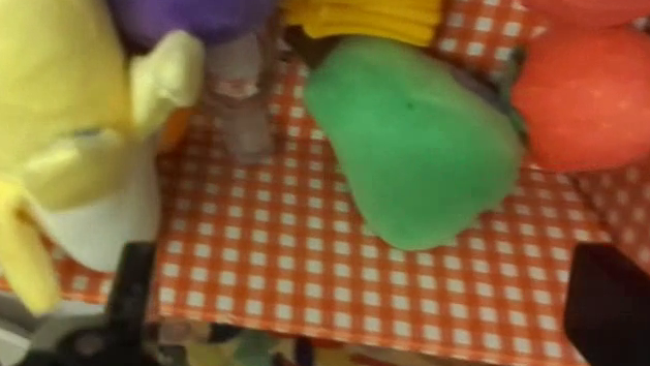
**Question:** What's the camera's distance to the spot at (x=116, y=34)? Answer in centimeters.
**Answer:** 20.5

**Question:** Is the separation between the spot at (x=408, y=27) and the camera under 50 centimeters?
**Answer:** yep

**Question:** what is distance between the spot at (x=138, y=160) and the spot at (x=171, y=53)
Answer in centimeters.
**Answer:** 4.0

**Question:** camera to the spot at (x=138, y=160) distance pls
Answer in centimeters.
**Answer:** 22.8

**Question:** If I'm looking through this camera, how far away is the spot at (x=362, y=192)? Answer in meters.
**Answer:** 0.285

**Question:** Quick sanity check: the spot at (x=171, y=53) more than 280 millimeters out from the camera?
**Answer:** nope

